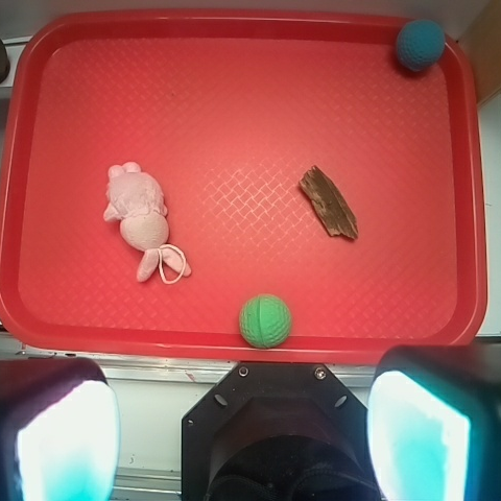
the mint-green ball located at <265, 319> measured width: 4 cm
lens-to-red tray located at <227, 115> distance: 33 cm
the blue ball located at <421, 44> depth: 30 cm
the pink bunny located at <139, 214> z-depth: 30 cm
